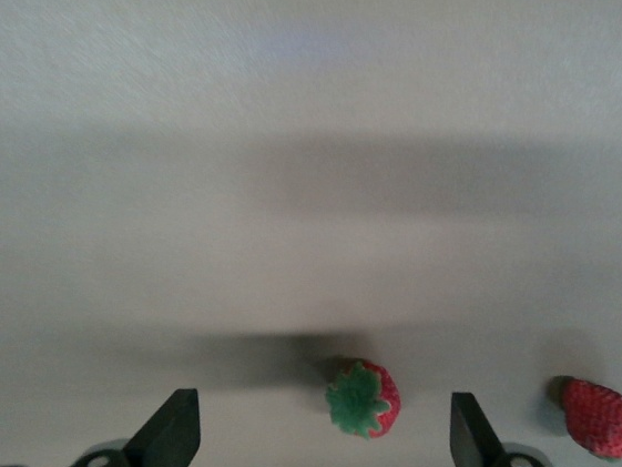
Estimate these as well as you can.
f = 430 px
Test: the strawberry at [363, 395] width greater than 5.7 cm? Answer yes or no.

No.

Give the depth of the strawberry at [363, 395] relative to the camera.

Somewhere near 18.0 cm.

